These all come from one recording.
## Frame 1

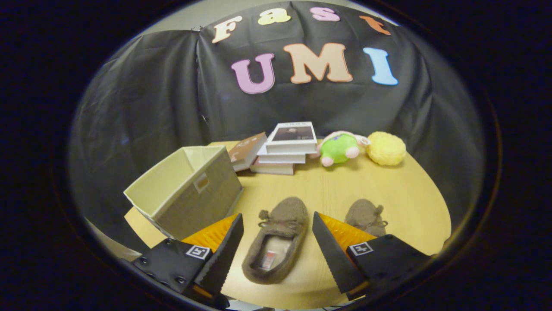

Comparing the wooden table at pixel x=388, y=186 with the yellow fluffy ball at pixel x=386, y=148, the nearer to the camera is the wooden table.
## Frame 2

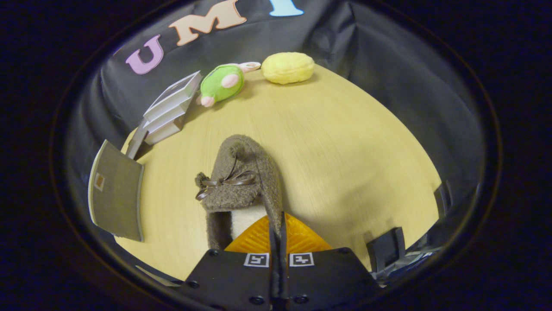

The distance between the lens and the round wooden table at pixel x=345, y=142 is 24.1 cm.
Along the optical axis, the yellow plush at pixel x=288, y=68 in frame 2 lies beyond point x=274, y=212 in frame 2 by 17.8 cm.
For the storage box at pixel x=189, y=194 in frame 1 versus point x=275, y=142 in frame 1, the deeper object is point x=275, y=142 in frame 1.
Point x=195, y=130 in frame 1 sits 83.9 cm from the camera.
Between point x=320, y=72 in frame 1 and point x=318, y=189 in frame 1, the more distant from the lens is point x=320, y=72 in frame 1.
